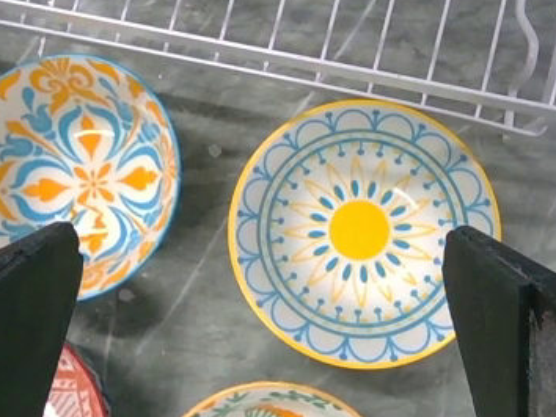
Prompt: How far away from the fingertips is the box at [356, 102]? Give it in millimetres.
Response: I can't tell, because I don't see any box.

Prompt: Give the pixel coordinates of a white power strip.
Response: I can't spot any white power strip.

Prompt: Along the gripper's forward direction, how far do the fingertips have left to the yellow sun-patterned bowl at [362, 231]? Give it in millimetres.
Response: 96 mm in the pointing direction.

